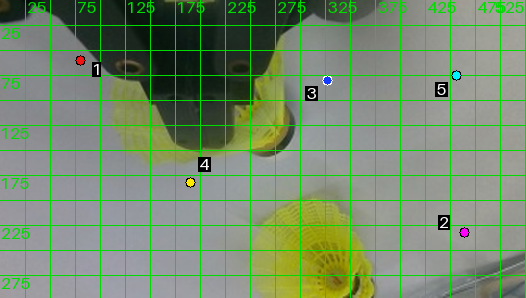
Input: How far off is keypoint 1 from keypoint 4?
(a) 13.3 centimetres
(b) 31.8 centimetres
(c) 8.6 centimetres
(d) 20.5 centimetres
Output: (c) 8.6 centimetres
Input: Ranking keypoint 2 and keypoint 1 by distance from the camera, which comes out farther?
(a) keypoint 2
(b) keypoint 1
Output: (a) keypoint 2
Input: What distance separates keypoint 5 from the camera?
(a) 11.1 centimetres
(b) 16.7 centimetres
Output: (b) 16.7 centimetres
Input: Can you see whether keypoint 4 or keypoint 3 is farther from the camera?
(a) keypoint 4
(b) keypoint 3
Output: (a) keypoint 4
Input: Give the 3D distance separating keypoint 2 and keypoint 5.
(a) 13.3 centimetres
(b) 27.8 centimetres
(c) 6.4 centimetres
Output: (a) 13.3 centimetres
